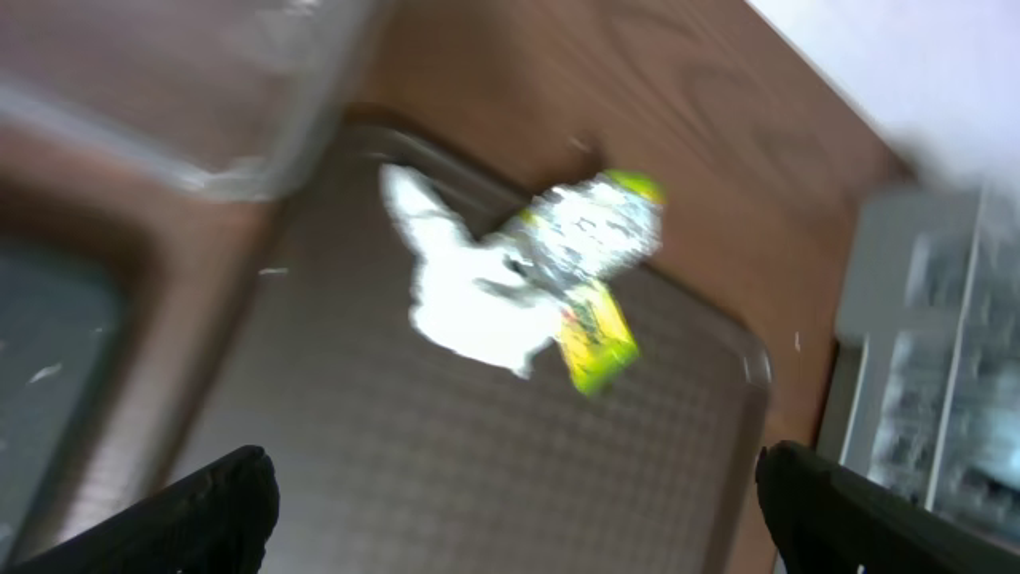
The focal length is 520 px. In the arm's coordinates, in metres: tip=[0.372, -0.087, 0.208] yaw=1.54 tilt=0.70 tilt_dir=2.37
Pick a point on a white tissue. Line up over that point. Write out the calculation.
White tissue: at (483, 313)
Spot straight below the gripper: (319, 361)
Error right in the image ≈ 0.093 m
Error up in the image ≈ 0.026 m
Image right, in the arm's axes = (cos(yaw), sin(yaw)) = (cos(1.54), sin(1.54)) = (0.031, 1.000)
Image up, in the arm's axes = (-sin(yaw), cos(yaw)) = (-1.000, 0.031)
Move = error right · image right + error up · image up = 0.093 · (0.031, 1.000) + 0.026 · (-1.000, 0.031) = (-0.023, 0.094) m
Target = tip + move = (0.372, -0.087) + (-0.023, 0.094) = (0.349, 0.007) m
Distance to move = √((-0.023)² + 0.094²) = 0.097 m
Already lined up (within 0.02 m)? 0.097 ≥ 0.02, so no
